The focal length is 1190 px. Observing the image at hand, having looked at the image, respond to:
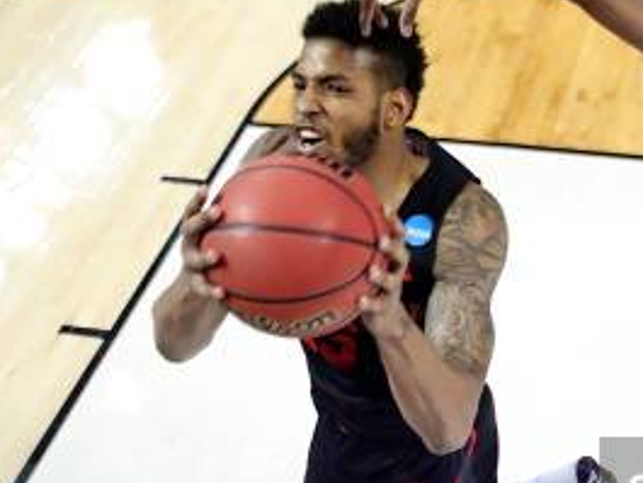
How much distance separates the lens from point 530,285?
13.1 feet

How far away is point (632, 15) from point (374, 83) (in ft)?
2.09

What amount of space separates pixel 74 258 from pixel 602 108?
2122mm

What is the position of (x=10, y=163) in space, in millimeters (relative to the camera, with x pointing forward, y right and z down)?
(4906, -1212, -298)

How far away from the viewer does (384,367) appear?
2.20 metres

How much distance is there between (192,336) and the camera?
2396 mm

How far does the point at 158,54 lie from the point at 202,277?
3.54 m

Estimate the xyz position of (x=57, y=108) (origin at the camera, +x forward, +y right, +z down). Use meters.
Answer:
(5.20, -1.09, -0.55)

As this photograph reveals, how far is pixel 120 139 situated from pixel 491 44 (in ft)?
5.30

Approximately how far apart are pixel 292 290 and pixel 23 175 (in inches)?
119

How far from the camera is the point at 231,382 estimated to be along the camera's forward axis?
3.83 metres

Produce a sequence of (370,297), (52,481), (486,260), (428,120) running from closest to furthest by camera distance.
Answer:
(370,297) → (486,260) → (52,481) → (428,120)

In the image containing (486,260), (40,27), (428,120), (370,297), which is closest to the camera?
(370,297)

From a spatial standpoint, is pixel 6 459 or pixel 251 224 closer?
pixel 251 224

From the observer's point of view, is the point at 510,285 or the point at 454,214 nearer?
the point at 454,214

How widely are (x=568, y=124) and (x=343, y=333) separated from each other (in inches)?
101

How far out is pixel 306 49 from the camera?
2344 mm

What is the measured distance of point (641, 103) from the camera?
4719 mm

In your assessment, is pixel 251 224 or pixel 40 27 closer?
pixel 251 224

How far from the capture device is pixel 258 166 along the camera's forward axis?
2.16 meters

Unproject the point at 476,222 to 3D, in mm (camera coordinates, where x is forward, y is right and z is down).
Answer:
(2305, 302, -38)

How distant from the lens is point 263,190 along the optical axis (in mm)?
2100

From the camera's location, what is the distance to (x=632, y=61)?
4962 mm
